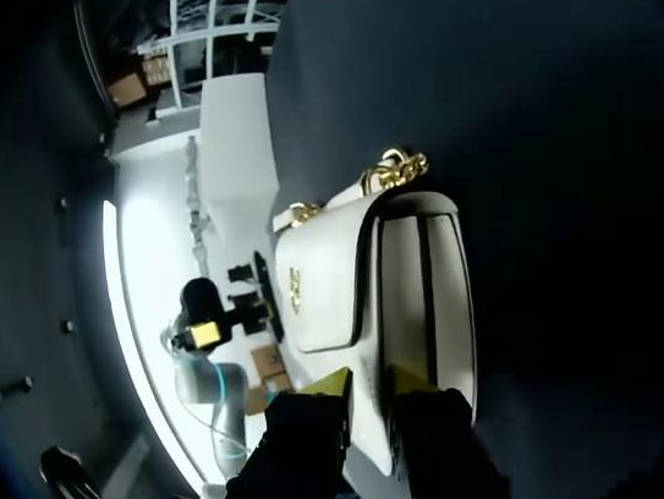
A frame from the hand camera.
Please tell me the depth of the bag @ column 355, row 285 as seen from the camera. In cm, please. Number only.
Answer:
10
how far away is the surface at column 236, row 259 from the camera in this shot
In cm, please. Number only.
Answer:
246
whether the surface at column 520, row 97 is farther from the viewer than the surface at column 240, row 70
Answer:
No.
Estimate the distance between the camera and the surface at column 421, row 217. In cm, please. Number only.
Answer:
11
